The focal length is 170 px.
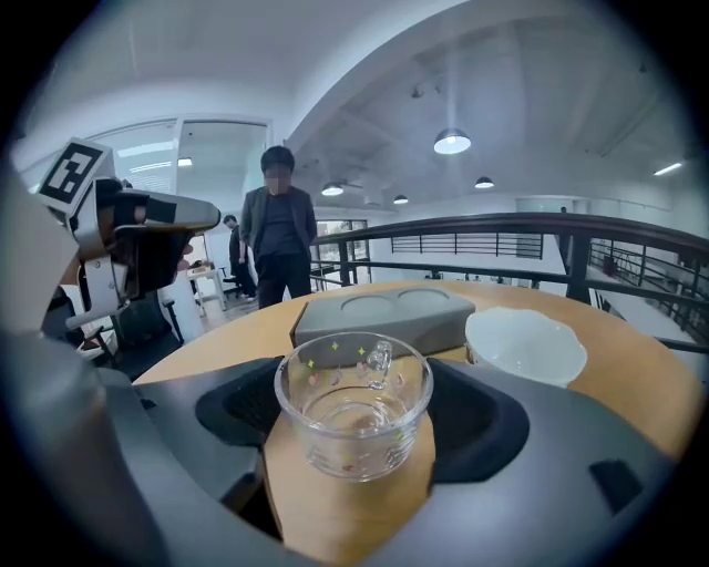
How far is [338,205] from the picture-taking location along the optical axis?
5.126 meters

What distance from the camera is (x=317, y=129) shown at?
4.225 feet

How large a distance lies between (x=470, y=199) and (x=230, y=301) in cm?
711.4

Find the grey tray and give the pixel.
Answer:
(377, 317)

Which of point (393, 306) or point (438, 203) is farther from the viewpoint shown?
point (438, 203)

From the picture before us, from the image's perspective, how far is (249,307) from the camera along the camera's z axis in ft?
9.112

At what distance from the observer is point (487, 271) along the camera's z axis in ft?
1.920

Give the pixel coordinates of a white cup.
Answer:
(525, 347)

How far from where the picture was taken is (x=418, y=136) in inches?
117.69

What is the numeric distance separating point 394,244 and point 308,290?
248.12 inches

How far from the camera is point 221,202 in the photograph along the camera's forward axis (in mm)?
3138

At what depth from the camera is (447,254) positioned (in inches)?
216.54

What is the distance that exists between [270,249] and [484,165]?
540.6cm

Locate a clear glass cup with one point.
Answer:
[355, 403]

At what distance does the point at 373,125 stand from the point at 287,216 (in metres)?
3.353

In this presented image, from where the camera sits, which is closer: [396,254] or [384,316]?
[384,316]

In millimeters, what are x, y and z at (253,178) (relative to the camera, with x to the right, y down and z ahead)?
(-1074, -1078, 1437)

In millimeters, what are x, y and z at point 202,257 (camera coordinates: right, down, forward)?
(-3810, -595, 3287)

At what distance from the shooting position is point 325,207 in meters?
4.998

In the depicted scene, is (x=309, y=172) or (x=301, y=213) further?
(x=309, y=172)
